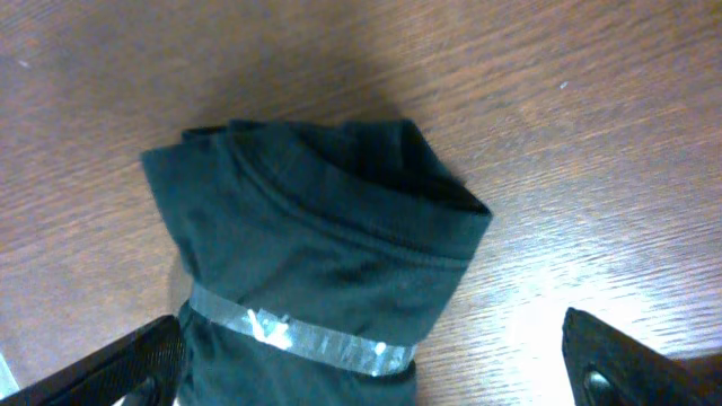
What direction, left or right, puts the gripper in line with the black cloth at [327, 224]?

left

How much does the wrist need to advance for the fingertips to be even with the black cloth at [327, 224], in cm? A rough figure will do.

5

